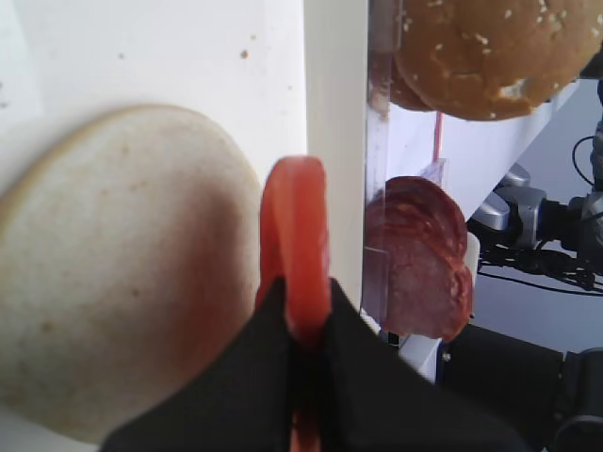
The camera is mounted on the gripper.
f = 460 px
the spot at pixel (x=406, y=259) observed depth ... 22 centimeters
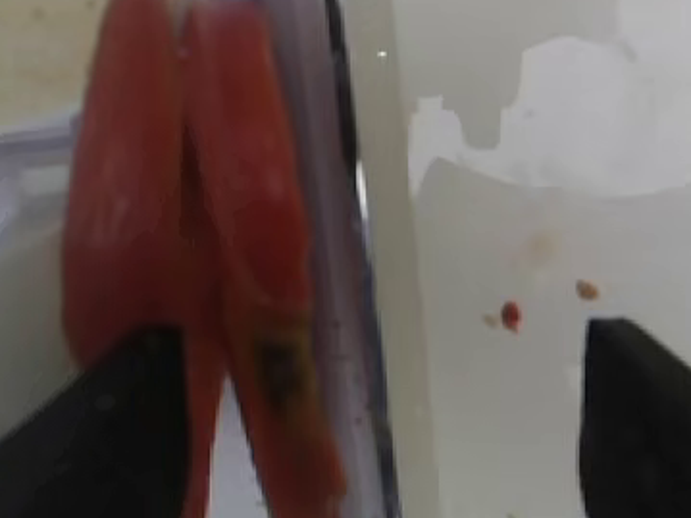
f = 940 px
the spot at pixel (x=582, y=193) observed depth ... 17 centimeters
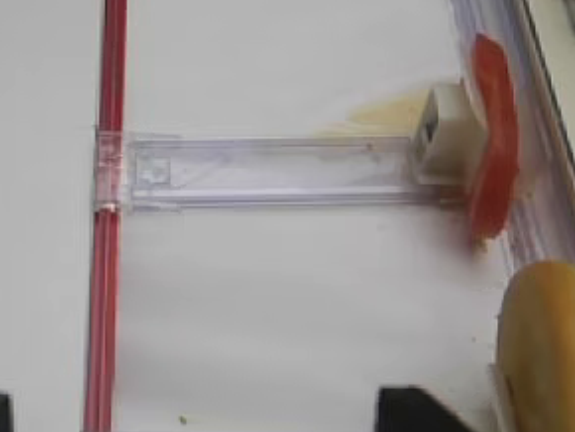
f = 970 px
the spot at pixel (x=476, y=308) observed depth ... 38 centimeters
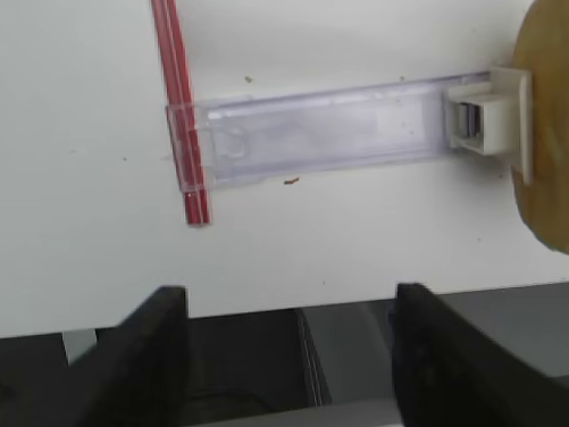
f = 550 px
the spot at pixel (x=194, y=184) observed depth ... 25 centimeters
